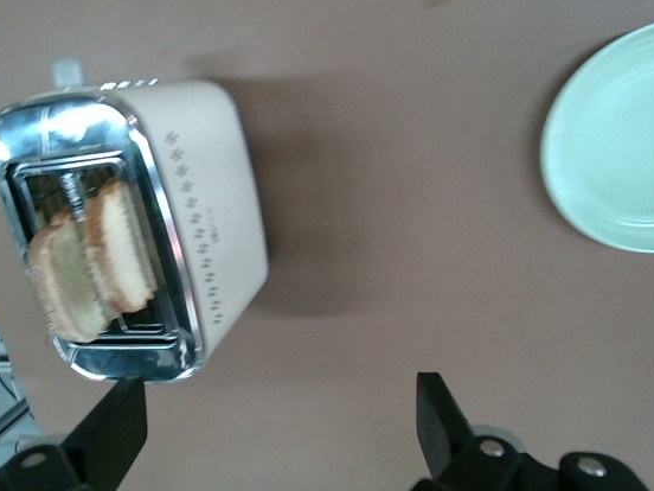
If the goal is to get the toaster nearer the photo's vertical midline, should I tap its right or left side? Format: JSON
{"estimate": "left"}
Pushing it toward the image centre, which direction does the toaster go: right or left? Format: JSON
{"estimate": "right"}
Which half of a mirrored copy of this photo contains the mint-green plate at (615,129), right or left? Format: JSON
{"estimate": "left"}
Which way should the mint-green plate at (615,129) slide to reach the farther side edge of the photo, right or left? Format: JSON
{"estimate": "left"}
